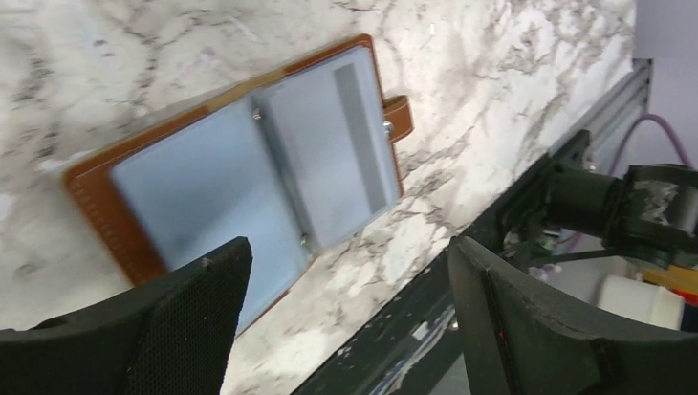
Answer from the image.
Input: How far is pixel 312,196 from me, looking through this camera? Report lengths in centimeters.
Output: Around 21.0 centimeters.
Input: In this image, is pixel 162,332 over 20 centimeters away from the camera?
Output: no
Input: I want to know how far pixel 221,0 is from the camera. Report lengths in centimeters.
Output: The camera is 17.1 centimeters from pixel 221,0.
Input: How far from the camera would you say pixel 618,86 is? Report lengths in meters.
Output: It's roughly 0.523 meters from the lens.
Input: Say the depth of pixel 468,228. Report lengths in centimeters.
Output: That's 34.7 centimeters.
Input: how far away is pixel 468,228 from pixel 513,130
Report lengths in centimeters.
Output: Close to 9.9 centimeters.
